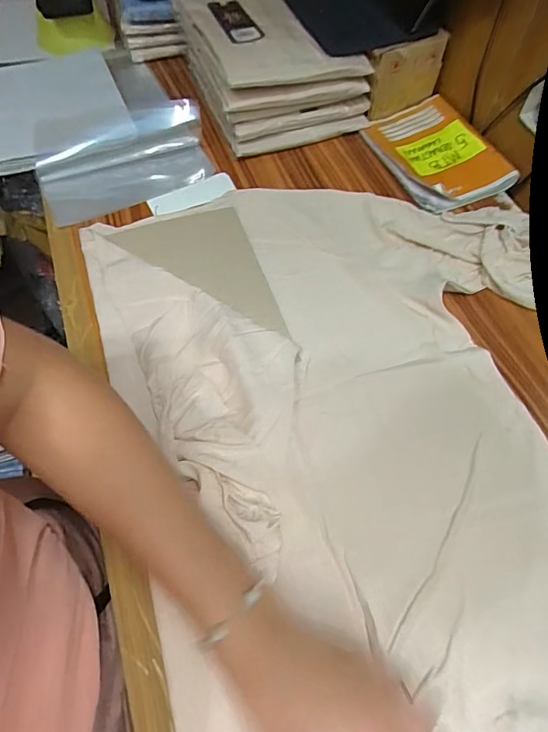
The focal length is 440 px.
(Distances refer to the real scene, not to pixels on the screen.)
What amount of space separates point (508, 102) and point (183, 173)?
0.464 m

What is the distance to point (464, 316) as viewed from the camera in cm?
53.2

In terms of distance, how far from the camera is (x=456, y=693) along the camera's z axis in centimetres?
34.3

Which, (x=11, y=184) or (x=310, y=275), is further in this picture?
(x=11, y=184)

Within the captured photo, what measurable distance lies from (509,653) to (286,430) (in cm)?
25.6

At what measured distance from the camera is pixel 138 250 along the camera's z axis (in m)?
0.569

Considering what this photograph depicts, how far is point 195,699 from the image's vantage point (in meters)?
0.340

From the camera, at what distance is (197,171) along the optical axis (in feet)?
2.203

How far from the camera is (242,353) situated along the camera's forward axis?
17.57 inches

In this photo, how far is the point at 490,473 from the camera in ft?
1.412

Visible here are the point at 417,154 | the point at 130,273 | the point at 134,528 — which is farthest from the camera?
the point at 417,154

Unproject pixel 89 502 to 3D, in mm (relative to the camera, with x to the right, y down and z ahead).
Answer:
(-111, 82, 266)

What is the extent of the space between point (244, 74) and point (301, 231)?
0.674 ft

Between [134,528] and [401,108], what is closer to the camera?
[134,528]

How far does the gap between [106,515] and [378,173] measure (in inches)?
22.63

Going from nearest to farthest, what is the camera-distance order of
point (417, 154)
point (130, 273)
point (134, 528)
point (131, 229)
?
point (134, 528) < point (130, 273) < point (131, 229) < point (417, 154)

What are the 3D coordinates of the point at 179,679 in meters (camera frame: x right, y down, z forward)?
(-0.074, 0.246, 0.347)

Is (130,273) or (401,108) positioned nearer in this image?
(130,273)

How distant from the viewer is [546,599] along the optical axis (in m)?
0.374

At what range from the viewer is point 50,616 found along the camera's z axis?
281mm

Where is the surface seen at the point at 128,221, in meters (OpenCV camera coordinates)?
(-0.193, -0.192, 0.587)

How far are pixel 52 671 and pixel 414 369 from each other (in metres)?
0.400

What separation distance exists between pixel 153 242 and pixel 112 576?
1.286 feet
